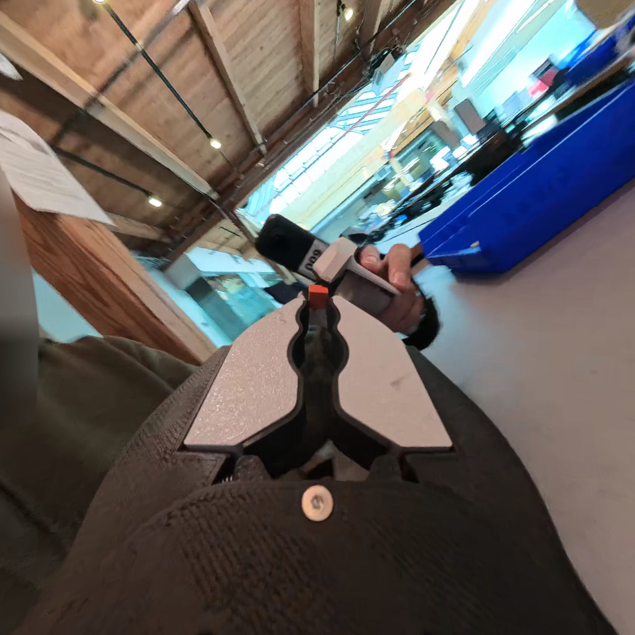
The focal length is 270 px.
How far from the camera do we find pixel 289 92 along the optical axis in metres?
4.415

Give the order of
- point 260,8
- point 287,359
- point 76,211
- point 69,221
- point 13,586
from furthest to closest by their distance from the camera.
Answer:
point 260,8, point 76,211, point 69,221, point 13,586, point 287,359

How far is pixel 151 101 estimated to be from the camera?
2.919 m

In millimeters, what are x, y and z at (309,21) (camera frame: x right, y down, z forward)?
(-95, -3617, 3257)

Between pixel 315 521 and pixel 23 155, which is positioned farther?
pixel 23 155

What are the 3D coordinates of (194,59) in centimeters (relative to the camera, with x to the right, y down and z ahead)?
(-132.9, -278.5, 287.5)

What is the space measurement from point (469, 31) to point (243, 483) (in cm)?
760.0

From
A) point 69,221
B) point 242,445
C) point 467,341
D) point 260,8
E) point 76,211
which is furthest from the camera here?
point 260,8

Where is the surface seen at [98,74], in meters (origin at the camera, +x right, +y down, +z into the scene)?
(-1.943, -2.161, 2.366)

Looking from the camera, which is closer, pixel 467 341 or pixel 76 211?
pixel 467 341

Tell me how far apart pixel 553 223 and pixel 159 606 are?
512 mm

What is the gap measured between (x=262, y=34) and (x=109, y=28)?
1.797 m

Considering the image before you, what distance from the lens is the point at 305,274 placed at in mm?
294

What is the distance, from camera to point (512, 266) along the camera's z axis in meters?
0.386

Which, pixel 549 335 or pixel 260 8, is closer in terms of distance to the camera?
pixel 549 335

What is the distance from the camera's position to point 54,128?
2486mm

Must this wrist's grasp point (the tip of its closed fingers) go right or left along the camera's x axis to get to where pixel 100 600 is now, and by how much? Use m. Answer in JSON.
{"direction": "left", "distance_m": 0.032}

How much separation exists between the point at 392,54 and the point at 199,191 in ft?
12.790

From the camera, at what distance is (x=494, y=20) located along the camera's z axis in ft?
14.916

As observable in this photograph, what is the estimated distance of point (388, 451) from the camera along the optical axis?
0.209ft

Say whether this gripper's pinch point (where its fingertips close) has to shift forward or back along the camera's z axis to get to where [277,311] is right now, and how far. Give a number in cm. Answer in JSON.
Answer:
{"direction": "back", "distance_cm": 3.1}

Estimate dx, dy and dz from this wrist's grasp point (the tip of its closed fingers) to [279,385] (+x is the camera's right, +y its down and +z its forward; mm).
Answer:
(-11, 28, -66)

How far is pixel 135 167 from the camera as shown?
3529 millimetres

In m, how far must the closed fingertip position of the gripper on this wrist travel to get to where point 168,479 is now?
0.103

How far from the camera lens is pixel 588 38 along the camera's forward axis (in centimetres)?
361.3

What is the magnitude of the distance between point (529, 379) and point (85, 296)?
1.024 m

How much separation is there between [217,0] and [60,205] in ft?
10.624
